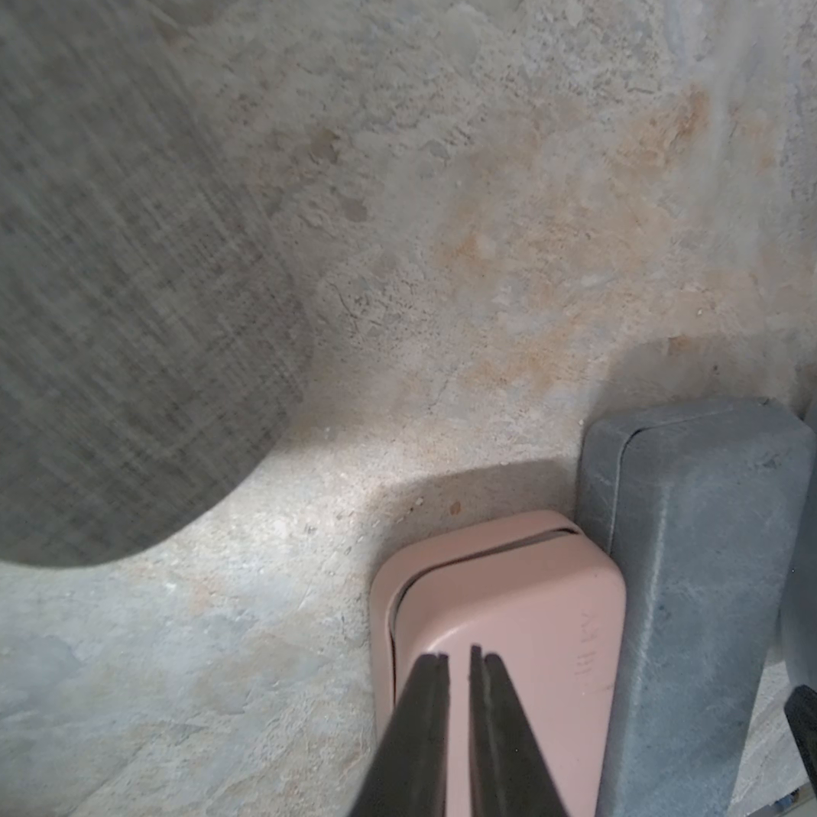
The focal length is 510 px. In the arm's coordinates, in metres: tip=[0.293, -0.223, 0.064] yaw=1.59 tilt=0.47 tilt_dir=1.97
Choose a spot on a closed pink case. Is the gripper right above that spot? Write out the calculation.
Closed pink case: pixel (510, 614)
Where the gripper would land: (381, 526)
Gap right in the picture: about 0.024 m
Gap up in the picture: about -0.013 m
Picture right, in the arm's axes = (cos(yaw), sin(yaw)) = (cos(1.59), sin(1.59)) = (-0.019, 1.000)
Picture up, in the arm's axes = (-sin(yaw), cos(yaw)) = (-1.000, -0.019)
Move = gap right * picture right + gap up * picture up = 0.024 * (-0.019, 1.000) + (-0.013) * (-1.000, -0.019) = (0.013, 0.024) m
New position = tip + move = (0.293, -0.223) + (0.013, 0.024) = (0.306, -0.199) m
Length of the move = sqrt(0.013^2 + 0.024^2) = 0.027 m
Lined up (within 0.02 m)? 0.027 >= 0.02, so no
